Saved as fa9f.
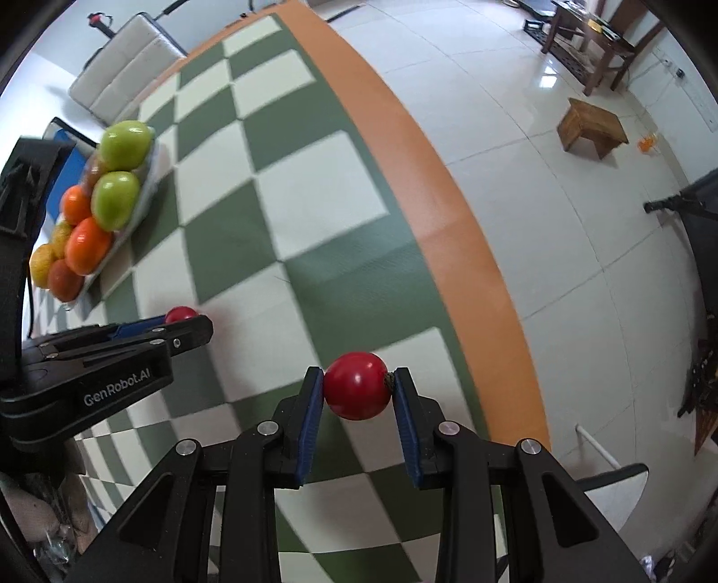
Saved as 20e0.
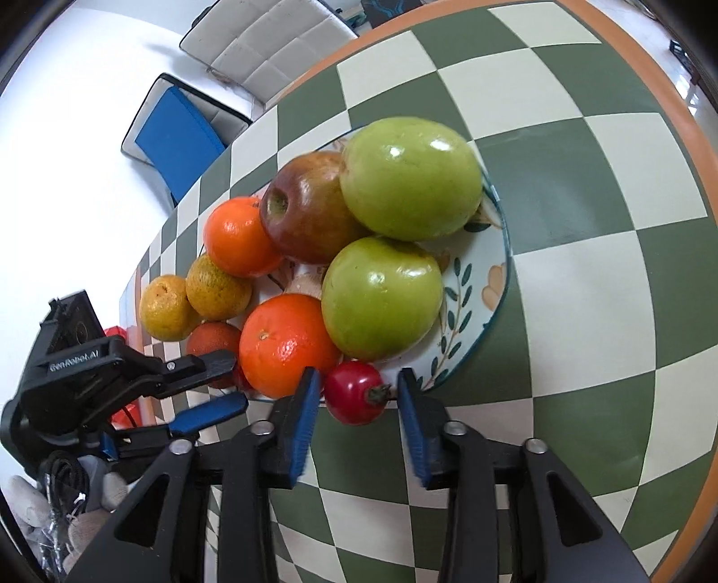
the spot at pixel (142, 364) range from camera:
115mm
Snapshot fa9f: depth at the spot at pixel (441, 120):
865mm
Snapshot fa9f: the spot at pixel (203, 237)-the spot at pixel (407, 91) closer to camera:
the spot at pixel (203, 237)
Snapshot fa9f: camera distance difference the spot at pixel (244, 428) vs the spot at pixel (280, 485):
114mm
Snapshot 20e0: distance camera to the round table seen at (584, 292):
104mm
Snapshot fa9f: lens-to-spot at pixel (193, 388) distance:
186mm
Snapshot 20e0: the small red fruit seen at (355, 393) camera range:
118mm
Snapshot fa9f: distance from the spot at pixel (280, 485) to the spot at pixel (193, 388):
167mm
